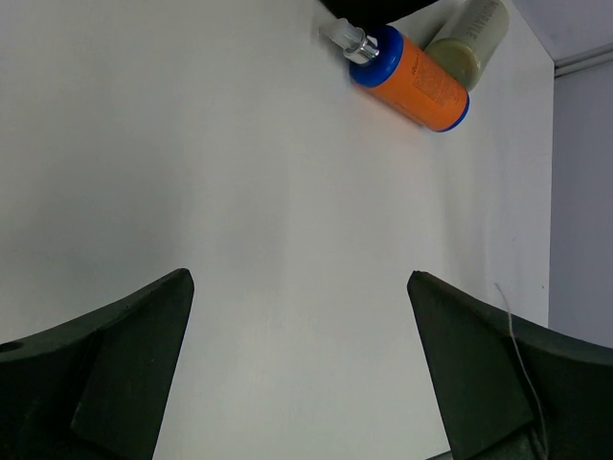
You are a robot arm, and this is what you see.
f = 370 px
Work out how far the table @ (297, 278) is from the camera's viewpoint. about 0.305 m
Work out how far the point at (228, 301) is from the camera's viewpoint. about 0.264 m
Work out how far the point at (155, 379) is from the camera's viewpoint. about 0.112 m
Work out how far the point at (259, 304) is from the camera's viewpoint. about 0.281 m
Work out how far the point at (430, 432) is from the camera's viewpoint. about 0.425 m
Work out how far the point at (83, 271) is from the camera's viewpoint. about 0.206 m
